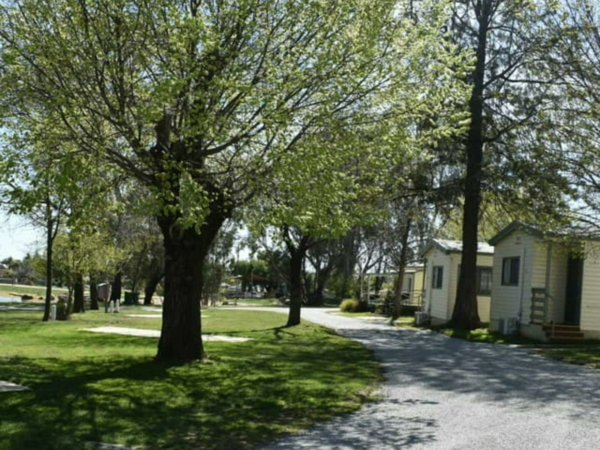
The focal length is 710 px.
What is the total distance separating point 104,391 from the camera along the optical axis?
996cm

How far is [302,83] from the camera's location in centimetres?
1081

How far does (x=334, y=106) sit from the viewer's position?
11234 mm

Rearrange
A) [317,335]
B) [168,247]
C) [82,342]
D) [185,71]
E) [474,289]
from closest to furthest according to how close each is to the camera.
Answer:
[185,71] → [168,247] → [82,342] → [317,335] → [474,289]

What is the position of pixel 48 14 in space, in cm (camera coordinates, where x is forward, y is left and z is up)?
(1009, 356, 298)

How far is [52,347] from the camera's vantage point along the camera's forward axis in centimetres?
1539

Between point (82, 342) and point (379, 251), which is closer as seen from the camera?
point (82, 342)

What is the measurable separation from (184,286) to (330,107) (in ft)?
14.2

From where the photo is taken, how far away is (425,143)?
1357 centimetres

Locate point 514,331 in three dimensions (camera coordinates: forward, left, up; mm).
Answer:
(23391, -7041, -3493)

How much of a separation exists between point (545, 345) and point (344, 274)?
36732mm

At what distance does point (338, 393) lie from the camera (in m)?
10.7

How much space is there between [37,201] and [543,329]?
651 inches

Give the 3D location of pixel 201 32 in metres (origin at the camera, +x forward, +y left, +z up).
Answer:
(9.92, 1.37, 2.68)

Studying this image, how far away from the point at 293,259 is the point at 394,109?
13568 millimetres

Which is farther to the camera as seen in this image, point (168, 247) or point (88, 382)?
point (168, 247)

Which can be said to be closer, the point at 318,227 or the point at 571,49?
the point at 318,227

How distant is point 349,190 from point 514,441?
22.2 feet

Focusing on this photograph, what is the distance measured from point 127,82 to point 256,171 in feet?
7.89

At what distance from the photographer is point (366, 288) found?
55.5 metres

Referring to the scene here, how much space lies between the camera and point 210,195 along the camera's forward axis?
38.8 ft

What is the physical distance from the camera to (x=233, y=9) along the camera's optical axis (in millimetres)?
10422

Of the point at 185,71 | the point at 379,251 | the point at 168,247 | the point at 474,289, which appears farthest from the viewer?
the point at 379,251
